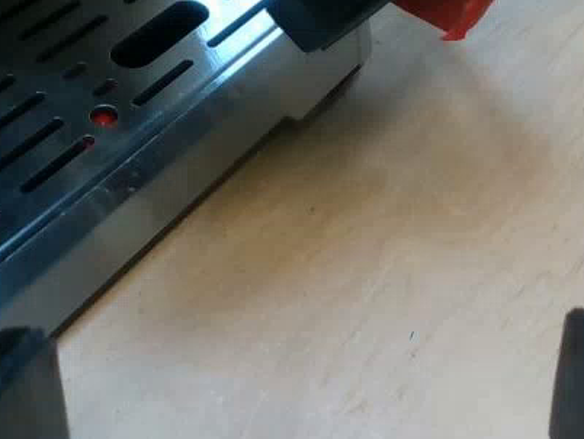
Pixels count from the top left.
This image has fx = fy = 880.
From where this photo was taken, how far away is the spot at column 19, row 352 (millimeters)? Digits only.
107

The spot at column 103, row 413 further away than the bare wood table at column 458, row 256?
no

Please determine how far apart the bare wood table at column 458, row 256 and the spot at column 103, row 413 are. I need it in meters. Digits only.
0.168

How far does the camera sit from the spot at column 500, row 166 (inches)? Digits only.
17.1

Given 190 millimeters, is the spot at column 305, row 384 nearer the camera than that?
no

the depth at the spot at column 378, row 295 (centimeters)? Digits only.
37.5

